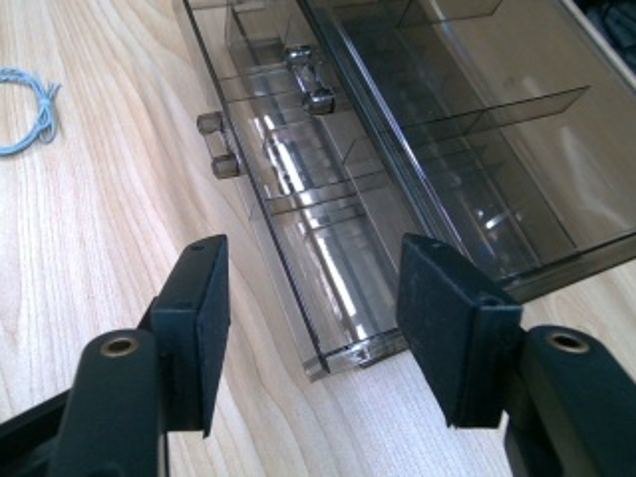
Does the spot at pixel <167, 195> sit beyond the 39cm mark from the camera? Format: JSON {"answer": false}
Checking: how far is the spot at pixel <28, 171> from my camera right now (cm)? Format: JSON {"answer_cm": 22.9}
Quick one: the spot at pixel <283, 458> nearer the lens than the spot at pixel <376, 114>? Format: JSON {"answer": false}
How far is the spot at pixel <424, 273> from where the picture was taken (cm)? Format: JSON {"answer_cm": 8.9}
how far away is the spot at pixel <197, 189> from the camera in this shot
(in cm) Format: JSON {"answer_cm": 24.9}
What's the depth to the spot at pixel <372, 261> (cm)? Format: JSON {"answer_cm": 25.8}
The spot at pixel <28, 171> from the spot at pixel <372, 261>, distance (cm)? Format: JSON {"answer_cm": 20.3}
